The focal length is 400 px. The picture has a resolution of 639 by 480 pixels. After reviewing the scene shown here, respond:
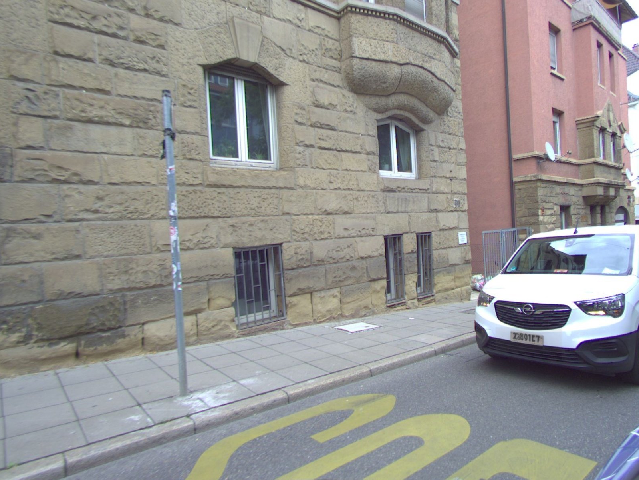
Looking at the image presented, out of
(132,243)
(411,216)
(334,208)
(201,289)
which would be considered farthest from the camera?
(411,216)

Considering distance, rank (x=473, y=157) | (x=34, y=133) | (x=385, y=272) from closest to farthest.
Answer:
(x=34, y=133) → (x=385, y=272) → (x=473, y=157)

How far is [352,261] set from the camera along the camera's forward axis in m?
8.09

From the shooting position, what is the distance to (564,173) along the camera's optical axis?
1578 centimetres

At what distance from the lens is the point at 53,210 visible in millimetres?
4884

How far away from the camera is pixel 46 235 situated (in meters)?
4.83

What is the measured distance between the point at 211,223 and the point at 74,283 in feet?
6.48

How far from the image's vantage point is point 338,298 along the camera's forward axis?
7.80 metres

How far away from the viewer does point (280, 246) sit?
23.2ft

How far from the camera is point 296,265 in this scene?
23.5 feet

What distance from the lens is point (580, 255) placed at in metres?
6.34

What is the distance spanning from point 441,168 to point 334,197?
12.6 feet

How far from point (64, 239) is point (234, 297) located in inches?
103

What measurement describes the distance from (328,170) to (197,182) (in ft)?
8.79

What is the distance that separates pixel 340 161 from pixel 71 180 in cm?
467

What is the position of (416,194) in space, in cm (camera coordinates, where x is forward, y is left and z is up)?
(945, -232, 105)

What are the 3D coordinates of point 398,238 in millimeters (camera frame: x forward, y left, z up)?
(9186, -1832, 32)

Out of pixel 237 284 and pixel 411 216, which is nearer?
pixel 237 284

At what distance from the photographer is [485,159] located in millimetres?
15600

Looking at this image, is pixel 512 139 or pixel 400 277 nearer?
pixel 400 277

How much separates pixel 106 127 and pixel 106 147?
0.27 m

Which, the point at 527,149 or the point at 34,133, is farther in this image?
the point at 527,149

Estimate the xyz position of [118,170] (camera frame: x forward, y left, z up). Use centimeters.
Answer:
(535, 269, 90)
